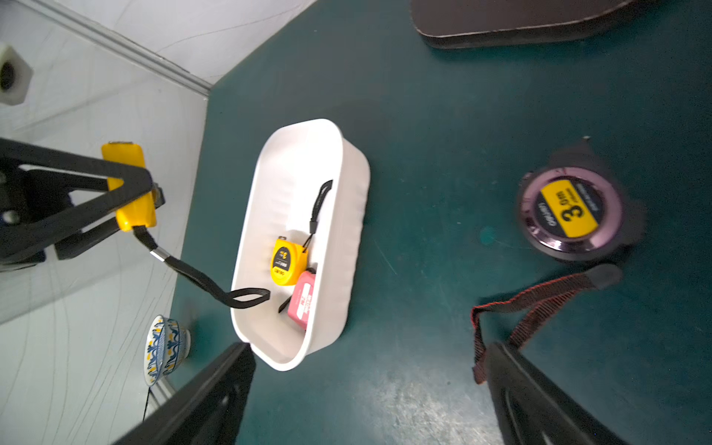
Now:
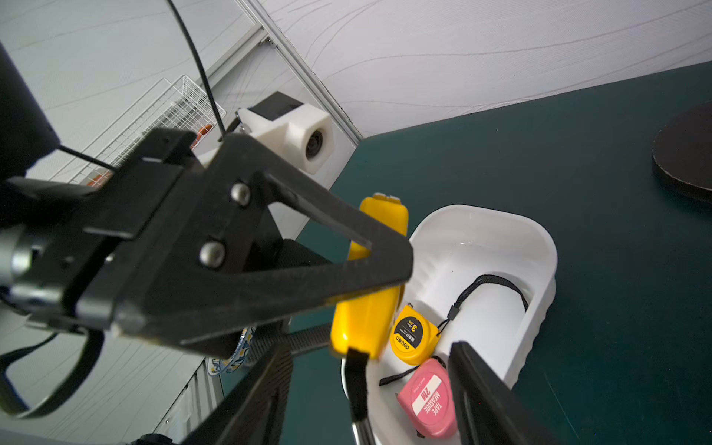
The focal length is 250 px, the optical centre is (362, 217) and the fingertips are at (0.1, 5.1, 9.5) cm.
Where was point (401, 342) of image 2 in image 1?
[279, 271]
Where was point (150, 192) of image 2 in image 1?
out of view
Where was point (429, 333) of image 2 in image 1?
[296, 253]
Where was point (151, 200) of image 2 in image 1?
out of view
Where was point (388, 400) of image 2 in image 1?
[285, 320]
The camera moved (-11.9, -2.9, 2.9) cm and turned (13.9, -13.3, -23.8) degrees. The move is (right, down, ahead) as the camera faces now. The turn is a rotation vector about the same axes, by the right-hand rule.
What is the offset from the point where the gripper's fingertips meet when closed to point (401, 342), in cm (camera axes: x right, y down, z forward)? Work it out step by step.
Same point in image 1: (279, 271)
Lens distortion: small
With the camera's turn undone = (279, 271) rotated by (-13.9, 13.3, 23.8) degrees = (308, 304)
Shift in x = 308 − 401 = -93 px
Pixels from centre = 308 − 362 = -54 px
Depth = (focal length × move right − pixels from centre × move ahead) ÷ shift = (250 × (-11.9) − (-54) × 2.9) ÷ (-93) = (-2975 − (-156.6)) ÷ (-93) = -2818.4 ÷ (-93) = 30.3 cm
Right of the camera ≈ 4.7 cm
Down from the camera ≈ 14.1 cm
Offset = (right, down, depth) − fingertips = (4.7, 14.1, 30.3) − (0.1, 5.1, 9.5) = (4.6, 9.0, 20.8) cm
Is that point where the fingertips would close? no
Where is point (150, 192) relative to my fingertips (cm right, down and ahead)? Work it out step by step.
Same point in image 1: out of view, so can't triangulate
Depth ≈ 9.3 cm
Right of the camera = (x − centre x) × depth ÷ focal length = (150 − 362) × 9.3 ÷ 250 = -7.9 cm
Down from the camera = (y − centre y) × depth ÷ focal length = (192 − 217) × 9.3 ÷ 250 = -0.9 cm
Offset = (right, down, depth) − fingertips = (-7.9, -0.9, 9.3) − (0.1, 5.1, 9.5) = (-8.0, -6.0, -0.2) cm
Is that point where the fingertips would close? no
